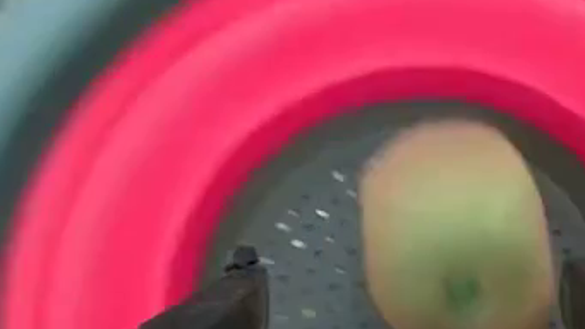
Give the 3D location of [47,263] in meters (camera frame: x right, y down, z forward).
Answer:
(-0.058, 0.024, 0.141)

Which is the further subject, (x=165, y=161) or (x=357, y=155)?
(x=357, y=155)

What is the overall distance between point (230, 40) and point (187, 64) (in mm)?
14

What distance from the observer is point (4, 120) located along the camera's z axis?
138 millimetres

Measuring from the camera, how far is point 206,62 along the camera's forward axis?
166 mm

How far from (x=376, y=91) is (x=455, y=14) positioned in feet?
0.123

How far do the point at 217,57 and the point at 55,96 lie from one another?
45mm

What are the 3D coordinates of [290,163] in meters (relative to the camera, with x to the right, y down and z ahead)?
(0.000, 0.000, 0.197)

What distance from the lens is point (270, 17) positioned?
166 millimetres

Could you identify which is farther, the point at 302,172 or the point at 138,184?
the point at 302,172

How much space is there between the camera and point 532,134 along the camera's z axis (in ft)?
0.560

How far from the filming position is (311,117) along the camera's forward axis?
0.189 meters

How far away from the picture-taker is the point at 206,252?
0.179 meters

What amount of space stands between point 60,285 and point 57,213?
0.018 metres

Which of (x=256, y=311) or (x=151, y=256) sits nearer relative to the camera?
(x=256, y=311)

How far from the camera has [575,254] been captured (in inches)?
6.09

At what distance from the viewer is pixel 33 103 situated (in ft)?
0.463
